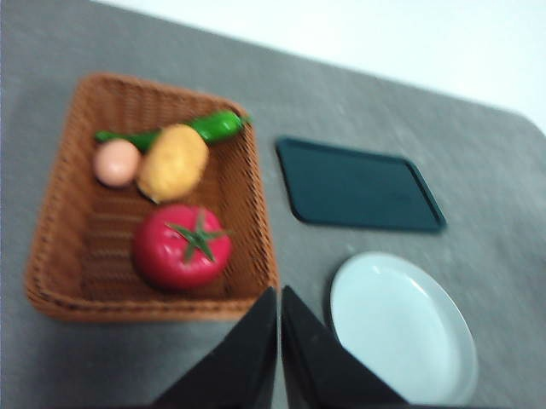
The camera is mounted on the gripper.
With respect to the fingers, the tomato seen at (181, 245) is located on the left.
The TCP must translate sideways to align with the orange-brown round fruit seen at (172, 163), by 4.2 inches left.
Relative to the jaws and in their own frame, the white plate seen at (401, 327) is 5.6 inches right, 8.8 inches down and 10.7 inches forward.
Distance from the claw tips to the green pepper seen at (214, 128) is estimated at 14.3 inches.
To be in line with the brown wicker basket seen at (51, 247), the fingertips should slide 6.9 inches left.
The along-axis distance from the fingertips to the orange-brown round fruit seen at (172, 163) works out to 10.6 inches.
The along-axis distance from the fingertips to the brown wicker basket seen at (51, 247) works out to 6.4 inches.
